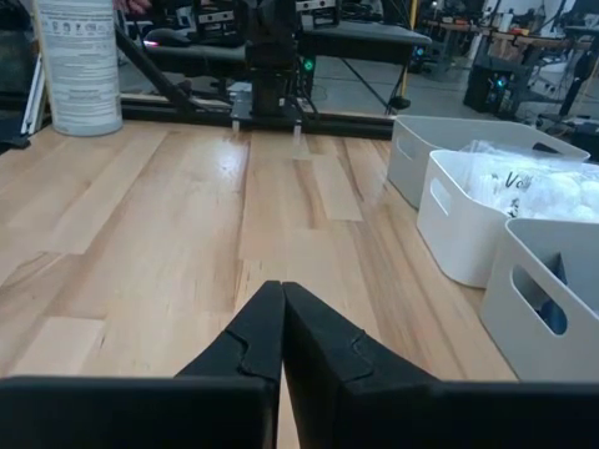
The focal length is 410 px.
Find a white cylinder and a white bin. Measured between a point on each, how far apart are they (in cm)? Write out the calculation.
White cylinder: pixel (75, 31), depth ~ 54.7 cm
White bin: pixel (589, 354), depth ~ 21.6 cm
Difference across the image ~ 53.7 cm
Depth difference = 54.7 - 21.6 = 33.1 cm
Total distance = sqrt(difference across the image**2 + depth difference**2) = sqrt(53.7**2 + 33.1**2) = 63.1 cm
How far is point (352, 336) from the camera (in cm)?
7.3
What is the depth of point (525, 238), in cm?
30.6
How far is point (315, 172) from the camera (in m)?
0.565
